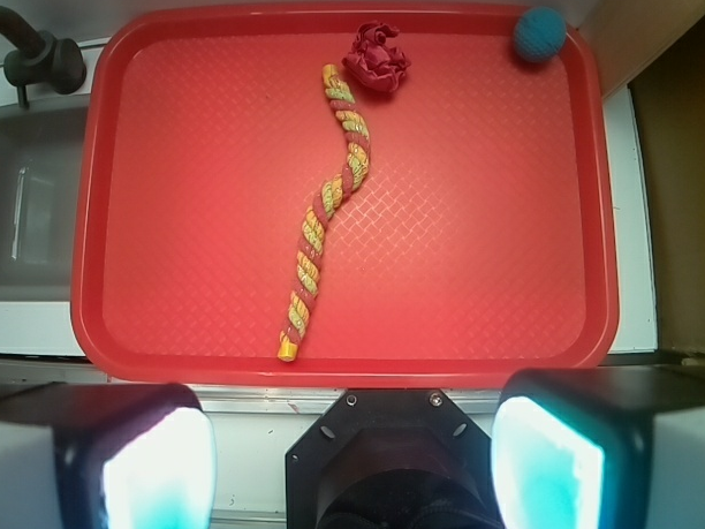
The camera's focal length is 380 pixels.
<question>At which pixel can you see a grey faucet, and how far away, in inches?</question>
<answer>(36,51), 10.3 in</answer>
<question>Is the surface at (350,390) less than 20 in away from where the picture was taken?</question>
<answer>yes</answer>
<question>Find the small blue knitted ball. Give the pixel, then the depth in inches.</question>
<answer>(541,33), 11.0 in</answer>
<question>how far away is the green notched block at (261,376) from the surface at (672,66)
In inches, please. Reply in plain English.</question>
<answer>There isn't a green notched block in this view.</answer>
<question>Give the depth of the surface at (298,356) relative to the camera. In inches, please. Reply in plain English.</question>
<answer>The range from the camera to the surface at (298,356) is 10.8 in.</answer>
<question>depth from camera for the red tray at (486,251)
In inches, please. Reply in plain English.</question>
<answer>The camera's distance to the red tray at (486,251) comes out to 11.2 in.</answer>
